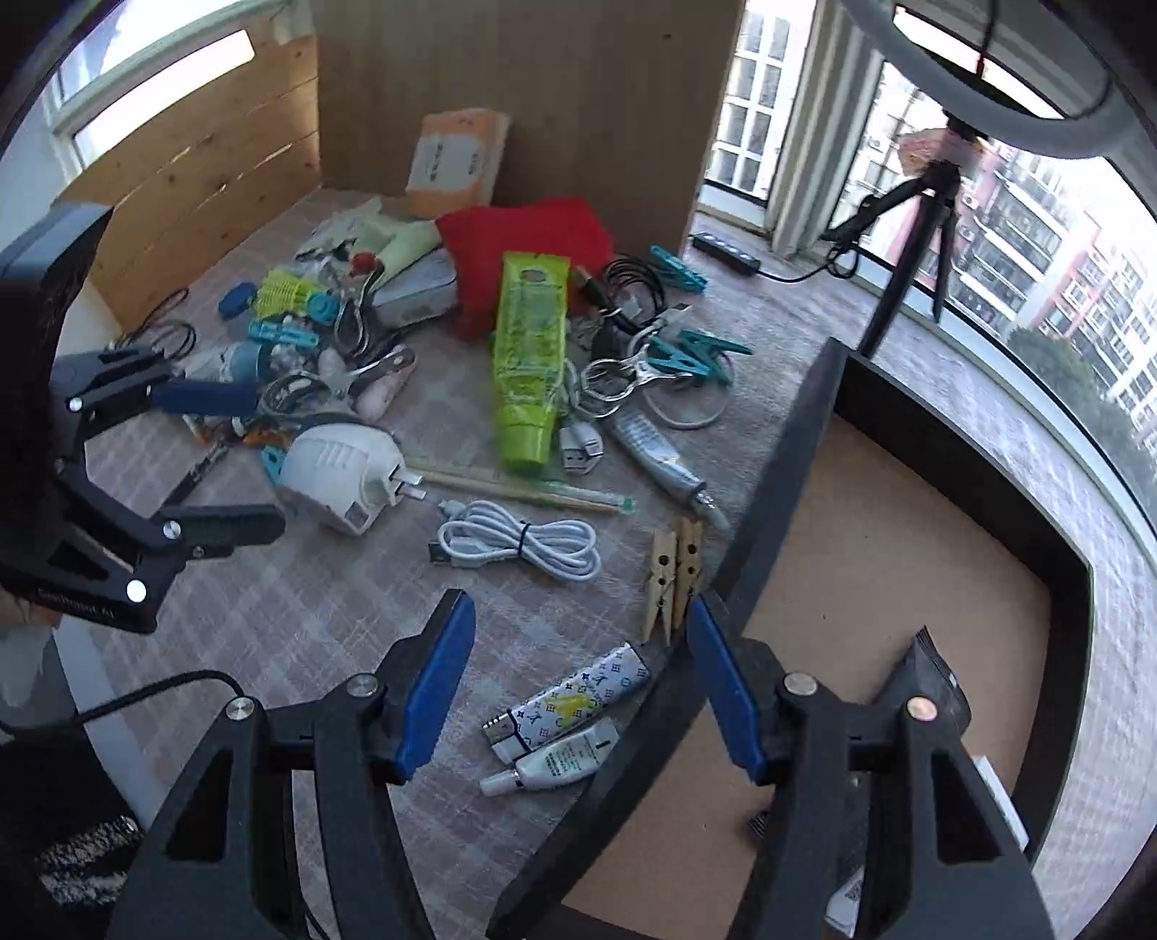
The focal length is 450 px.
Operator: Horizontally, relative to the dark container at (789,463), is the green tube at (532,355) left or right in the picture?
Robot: Left
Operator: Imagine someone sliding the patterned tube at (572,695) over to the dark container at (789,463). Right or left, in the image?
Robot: Right
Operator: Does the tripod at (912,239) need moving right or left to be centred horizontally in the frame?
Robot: Left
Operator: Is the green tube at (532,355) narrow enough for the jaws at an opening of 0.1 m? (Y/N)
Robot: Y
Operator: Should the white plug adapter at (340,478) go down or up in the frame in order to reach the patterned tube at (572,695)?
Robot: Down
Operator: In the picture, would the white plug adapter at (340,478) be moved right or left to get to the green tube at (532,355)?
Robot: Right
